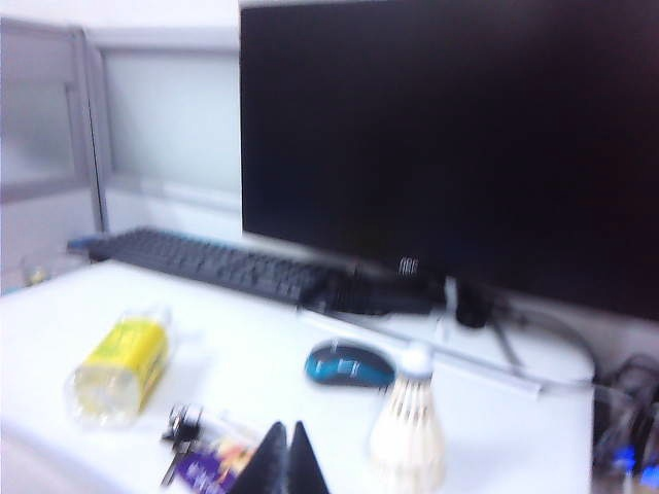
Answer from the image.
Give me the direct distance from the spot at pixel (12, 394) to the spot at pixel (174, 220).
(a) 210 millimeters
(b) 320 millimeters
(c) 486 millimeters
(c) 486 millimeters
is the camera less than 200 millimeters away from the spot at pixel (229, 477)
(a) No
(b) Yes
(a) No
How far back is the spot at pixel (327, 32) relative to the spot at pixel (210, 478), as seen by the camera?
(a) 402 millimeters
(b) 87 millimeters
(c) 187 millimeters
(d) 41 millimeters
(c) 187 millimeters
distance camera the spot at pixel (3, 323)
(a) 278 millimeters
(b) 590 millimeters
(b) 590 millimeters
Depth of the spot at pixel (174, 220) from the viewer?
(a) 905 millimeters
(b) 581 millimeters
(a) 905 millimeters
